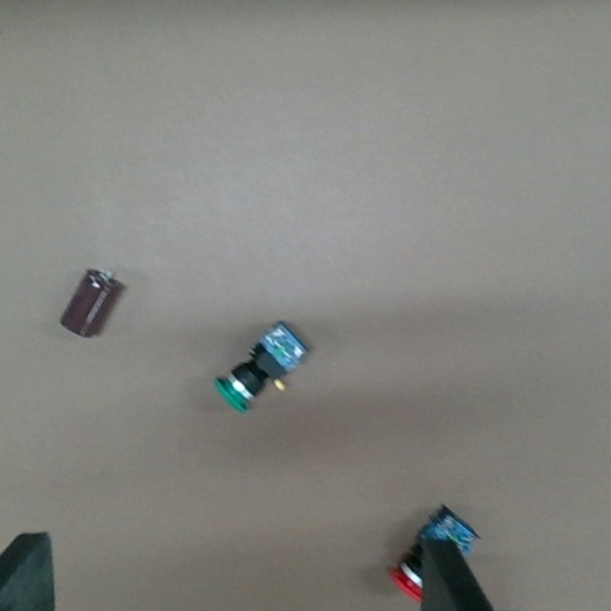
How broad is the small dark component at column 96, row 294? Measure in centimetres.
Best guess: 3.3 cm.

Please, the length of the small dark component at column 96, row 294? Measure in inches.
I'd guess 2.2 in.

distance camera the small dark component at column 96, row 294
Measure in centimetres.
The small dark component at column 96, row 294 sits about 51.5 cm away.

